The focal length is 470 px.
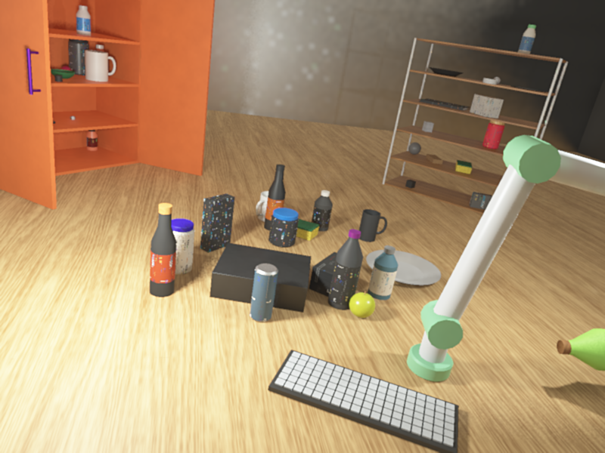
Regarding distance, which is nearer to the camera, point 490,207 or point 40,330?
point 490,207

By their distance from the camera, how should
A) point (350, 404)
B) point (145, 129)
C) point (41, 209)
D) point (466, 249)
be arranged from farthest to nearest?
point (145, 129) > point (41, 209) > point (466, 249) > point (350, 404)

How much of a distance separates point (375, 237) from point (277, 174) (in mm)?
422

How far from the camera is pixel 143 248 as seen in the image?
4.542 feet

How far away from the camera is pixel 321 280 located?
50.38 inches

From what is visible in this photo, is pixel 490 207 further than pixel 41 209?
No

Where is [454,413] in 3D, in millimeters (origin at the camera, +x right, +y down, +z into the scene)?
(295, 362, 913)

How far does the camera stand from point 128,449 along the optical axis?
74.5 cm

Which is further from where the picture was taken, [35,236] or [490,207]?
[35,236]

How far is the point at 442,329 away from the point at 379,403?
203 mm

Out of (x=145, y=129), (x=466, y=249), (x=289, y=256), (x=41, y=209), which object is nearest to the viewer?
(x=466, y=249)

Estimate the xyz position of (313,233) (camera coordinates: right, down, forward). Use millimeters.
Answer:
(38, 25, 1636)

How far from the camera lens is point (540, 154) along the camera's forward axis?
832mm

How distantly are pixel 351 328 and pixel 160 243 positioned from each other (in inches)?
19.74

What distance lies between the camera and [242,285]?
117.5 cm

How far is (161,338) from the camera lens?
1012mm

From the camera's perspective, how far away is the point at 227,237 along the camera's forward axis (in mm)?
1469

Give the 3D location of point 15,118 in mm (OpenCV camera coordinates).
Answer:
(-909, -344, 1495)

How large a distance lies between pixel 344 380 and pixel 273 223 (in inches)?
26.68

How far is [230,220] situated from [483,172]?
4.891 ft

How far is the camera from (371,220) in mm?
1661

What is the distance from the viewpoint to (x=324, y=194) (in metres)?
1.69

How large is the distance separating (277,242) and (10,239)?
2.496 feet
